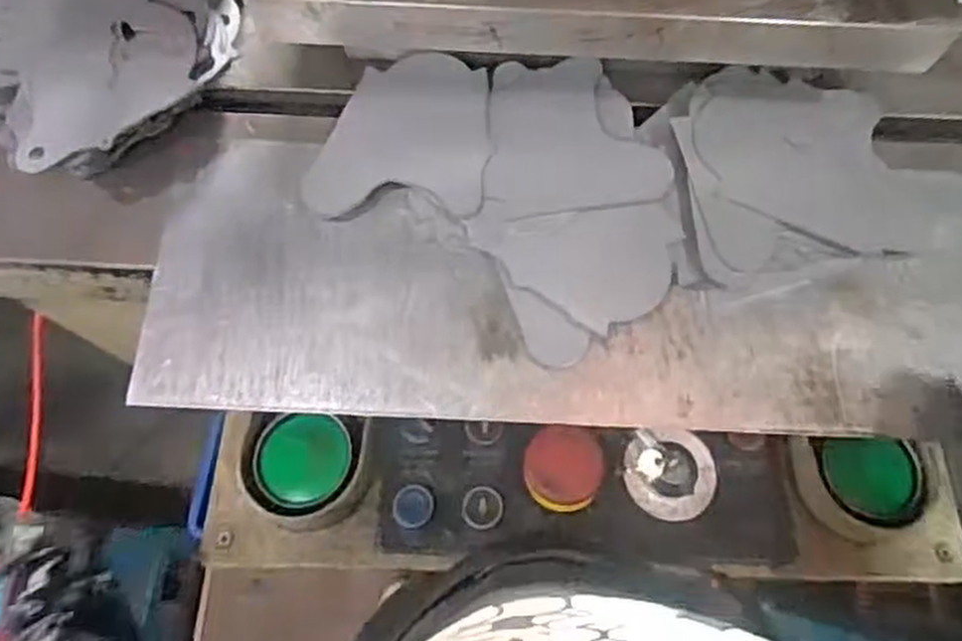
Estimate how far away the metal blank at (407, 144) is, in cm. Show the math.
Opposite edges: (301, 180), (482, 180)
Real size ~ 13.6 cm
Size in the image = 482 - 301 = 181 px
Focal length ~ 790 px
Depth = focal length * real size / size in the image = 790 * 13.6 / 181 = 59.4 cm
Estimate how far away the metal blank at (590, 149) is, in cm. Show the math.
Opposite edges: (484, 171), (674, 171)
Real size ~ 14.1 cm
Size in the image = 674 - 484 = 190 px
Depth = focal length * real size / size in the image = 790 * 14.1 / 190 = 58.6 cm
